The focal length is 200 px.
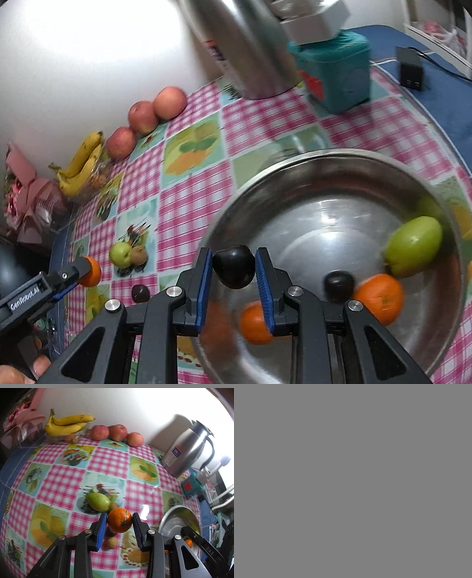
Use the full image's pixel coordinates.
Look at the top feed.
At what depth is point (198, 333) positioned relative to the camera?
64 millimetres

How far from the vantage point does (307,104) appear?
24.2cm

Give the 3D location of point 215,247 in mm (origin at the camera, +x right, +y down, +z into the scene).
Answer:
(-19, 51, 179)

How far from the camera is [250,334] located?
122mm

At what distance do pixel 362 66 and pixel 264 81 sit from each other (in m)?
0.146

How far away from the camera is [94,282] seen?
0.532 feet

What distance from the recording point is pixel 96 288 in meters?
0.282

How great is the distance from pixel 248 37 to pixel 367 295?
0.981 feet

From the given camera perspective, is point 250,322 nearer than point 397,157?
Yes

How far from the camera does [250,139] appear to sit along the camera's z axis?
25.6 centimetres

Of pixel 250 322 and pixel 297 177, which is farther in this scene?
pixel 297 177

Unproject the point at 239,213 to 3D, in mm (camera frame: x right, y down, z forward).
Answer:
(4, 20, 186)

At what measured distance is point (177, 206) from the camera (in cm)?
26.6

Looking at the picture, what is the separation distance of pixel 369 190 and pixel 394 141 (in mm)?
75

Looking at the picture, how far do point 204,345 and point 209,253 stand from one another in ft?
0.310

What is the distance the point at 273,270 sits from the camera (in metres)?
0.097

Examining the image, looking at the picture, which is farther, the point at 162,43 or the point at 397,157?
the point at 162,43
